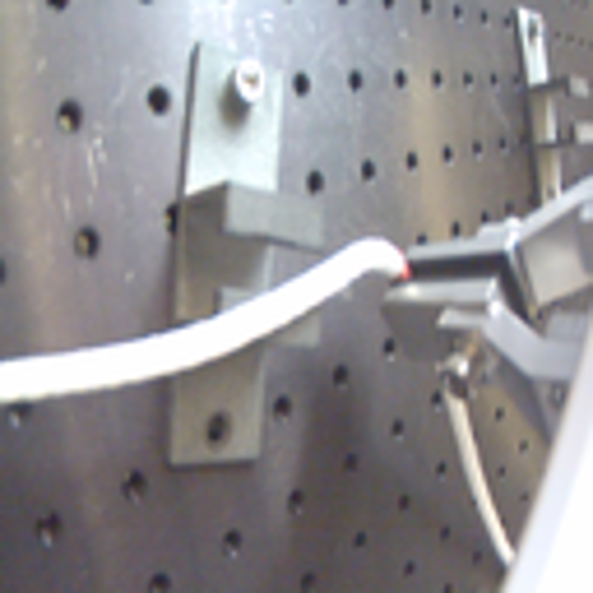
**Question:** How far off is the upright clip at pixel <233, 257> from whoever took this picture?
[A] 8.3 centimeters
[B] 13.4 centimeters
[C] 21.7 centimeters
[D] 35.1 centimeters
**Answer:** B

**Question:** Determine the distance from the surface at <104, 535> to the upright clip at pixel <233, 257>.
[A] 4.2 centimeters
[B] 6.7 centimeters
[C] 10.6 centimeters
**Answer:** B

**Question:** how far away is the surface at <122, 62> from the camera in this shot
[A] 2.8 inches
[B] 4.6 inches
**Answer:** B

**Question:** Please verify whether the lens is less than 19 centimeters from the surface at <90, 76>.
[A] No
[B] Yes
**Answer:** B

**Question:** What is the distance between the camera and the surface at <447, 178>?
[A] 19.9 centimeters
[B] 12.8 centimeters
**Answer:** A

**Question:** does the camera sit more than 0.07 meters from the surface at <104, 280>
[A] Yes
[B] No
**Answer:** A

